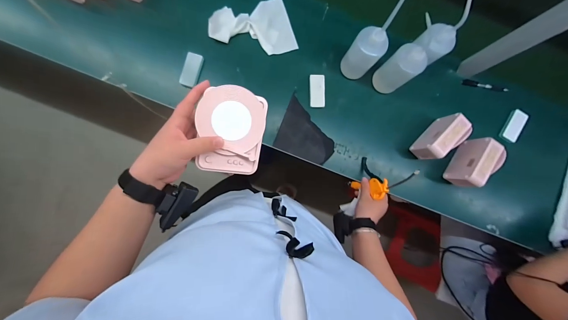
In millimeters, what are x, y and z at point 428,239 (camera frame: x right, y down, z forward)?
(675, 371, 1119)

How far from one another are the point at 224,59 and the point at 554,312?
40.11 inches

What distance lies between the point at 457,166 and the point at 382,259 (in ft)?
1.154

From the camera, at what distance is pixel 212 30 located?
629mm

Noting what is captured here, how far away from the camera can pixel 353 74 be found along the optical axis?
652mm

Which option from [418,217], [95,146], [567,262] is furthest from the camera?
[95,146]

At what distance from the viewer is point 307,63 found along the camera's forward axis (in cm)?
67.7

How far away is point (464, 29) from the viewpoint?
661 mm

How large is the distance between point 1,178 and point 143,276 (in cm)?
183.5

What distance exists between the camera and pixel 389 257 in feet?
4.335

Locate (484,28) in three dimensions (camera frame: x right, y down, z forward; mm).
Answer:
(517, -338, 616)

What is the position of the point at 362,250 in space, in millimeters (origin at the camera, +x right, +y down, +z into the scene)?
(171, 198, 525)

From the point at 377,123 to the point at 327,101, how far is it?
0.521 feet

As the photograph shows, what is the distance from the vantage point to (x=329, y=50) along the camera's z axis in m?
0.682

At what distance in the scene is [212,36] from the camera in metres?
0.632

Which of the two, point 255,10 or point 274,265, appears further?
point 255,10

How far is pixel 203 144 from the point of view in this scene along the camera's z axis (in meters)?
0.340

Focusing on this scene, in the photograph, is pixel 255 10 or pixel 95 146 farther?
pixel 95 146

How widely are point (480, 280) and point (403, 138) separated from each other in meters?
0.539

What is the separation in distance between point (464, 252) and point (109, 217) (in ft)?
3.191

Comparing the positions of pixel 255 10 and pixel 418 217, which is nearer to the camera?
pixel 255 10

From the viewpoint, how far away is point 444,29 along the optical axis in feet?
1.752

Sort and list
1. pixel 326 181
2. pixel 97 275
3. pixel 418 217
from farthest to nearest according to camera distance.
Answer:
pixel 418 217 > pixel 326 181 > pixel 97 275
